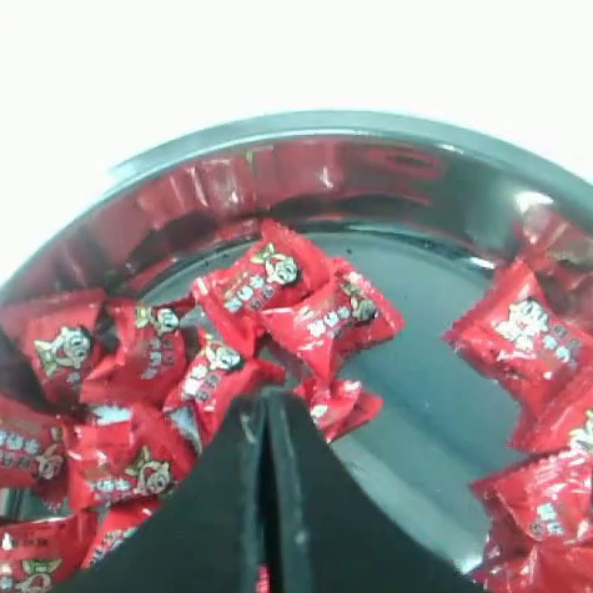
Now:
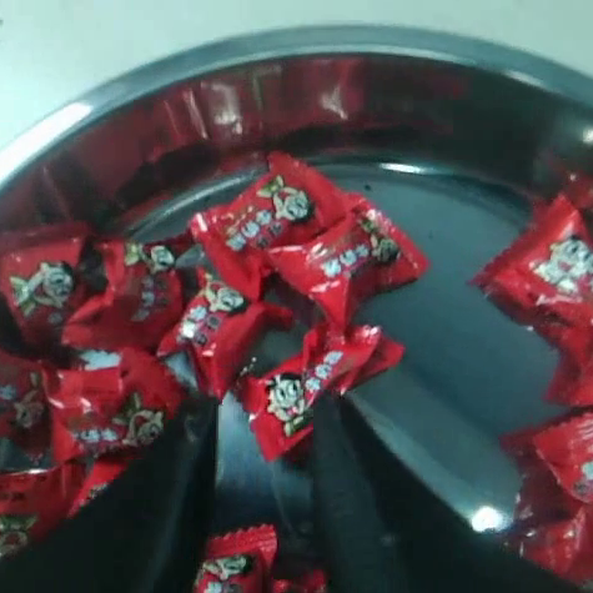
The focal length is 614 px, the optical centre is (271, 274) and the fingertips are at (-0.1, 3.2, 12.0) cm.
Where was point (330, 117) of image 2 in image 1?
[316, 189]
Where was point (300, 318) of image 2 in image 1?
[290, 374]
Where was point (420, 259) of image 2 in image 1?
[396, 318]
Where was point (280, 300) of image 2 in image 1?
[272, 356]
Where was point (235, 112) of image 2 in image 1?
[232, 184]
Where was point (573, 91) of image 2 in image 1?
[524, 169]
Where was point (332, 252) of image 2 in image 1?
[318, 314]
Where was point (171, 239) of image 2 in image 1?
[175, 302]
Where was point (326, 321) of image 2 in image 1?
[313, 377]
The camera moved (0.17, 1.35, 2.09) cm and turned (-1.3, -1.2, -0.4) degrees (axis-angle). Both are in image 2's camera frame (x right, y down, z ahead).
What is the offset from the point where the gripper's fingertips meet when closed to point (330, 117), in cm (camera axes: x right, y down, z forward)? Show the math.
Same point in image 1: (316, 189)
Lens distortion: small
With the camera's turn undone = (316, 189) rotated by (1.3, 1.2, 0.4) degrees = (330, 175)
Shift in y = 175 − 117 = 58 px
Pixels from centre = 175 − 274 = -99 px
Depth = (focal length × move down − pixels from centre × move ahead) ÷ shift = (614 × 1.35 − (-99) × 2.09) ÷ 58 = (828.9 − (-206.91)) ÷ 58 = 1035.81 ÷ 58 = 17.9 cm
Right of the camera = (x − centre x) × depth ÷ focal length = (330 − 271) × 17.9 ÷ 614 = 1.7 cm
Down from the camera = (y − centre y) × depth ÷ focal length = (117 − 274) × 17.9 ÷ 614 = -4.6 cm
From the fingertips = (right, down, depth) − fingertips = (1.7, -4.6, 17.9) − (-0.1, 3.2, 12.0) = (1.8, -7.8, 5.9) cm
Would the fingertips close on that exact spot? no
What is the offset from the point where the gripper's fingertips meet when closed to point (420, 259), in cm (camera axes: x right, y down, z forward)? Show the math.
Same point in image 1: (396, 318)
Lens distortion: small
With the camera's turn undone = (396, 318) rotated by (1.3, 1.2, 0.4) degrees = (409, 305)
Shift in y = 305 − 259 = 46 px
Pixels from centre = 305 − 274 = 31 px
Depth = (focal length × move down − pixels from centre × move ahead) ÷ shift = (614 × 1.35 − 31 × 2.09) ÷ 46 = (828.9 − 64.79) ÷ 46 = 764.11 ÷ 46 = 16.6 cm
Right of the camera = (x − centre x) × depth ÷ focal length = (420 − 271) × 16.6 ÷ 614 = 4.0 cm
Down from the camera = (y − centre y) × depth ÷ focal length = (259 − 274) × 16.6 ÷ 614 = -0.4 cm
From the fingertips = (right, down, depth) − fingertips = (4.0, -0.4, 16.6) − (-0.1, 3.2, 12.0) = (4.1, -3.6, 4.6) cm
Would the fingertips close on that exact spot? no
